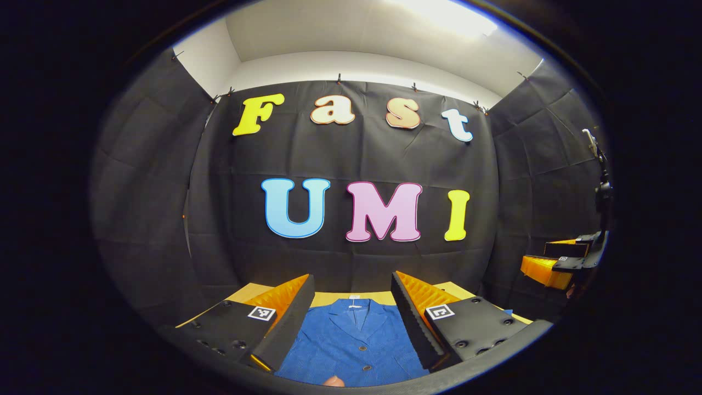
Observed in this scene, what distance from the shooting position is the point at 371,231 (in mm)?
794

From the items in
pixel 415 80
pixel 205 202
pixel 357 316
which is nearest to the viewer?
pixel 357 316

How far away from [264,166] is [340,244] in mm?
574

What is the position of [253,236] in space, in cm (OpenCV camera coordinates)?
(-49.5, 19.6, 78.3)

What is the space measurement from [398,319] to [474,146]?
1097mm

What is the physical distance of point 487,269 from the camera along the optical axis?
0.792m

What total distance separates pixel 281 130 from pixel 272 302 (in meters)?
0.940

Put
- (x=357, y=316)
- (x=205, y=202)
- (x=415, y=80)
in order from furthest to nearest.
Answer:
(x=415, y=80), (x=205, y=202), (x=357, y=316)

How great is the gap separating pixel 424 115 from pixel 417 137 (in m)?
0.195

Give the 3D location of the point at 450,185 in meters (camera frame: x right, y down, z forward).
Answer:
(0.522, -0.098, 0.807)

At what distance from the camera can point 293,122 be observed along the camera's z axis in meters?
0.822

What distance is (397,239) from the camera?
0.785 meters

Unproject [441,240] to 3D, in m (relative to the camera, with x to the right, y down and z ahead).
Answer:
(0.462, 0.218, 0.789)

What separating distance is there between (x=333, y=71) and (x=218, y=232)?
4.553 ft

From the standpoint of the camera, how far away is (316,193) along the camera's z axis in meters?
0.799

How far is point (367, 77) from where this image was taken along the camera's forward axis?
35.69 inches

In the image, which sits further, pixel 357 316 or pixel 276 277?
pixel 276 277

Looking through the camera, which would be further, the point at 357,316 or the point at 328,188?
the point at 328,188

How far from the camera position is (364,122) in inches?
32.97

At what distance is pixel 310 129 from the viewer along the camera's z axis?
825 mm

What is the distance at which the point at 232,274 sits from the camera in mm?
778

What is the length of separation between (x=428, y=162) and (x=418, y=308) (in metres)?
0.874
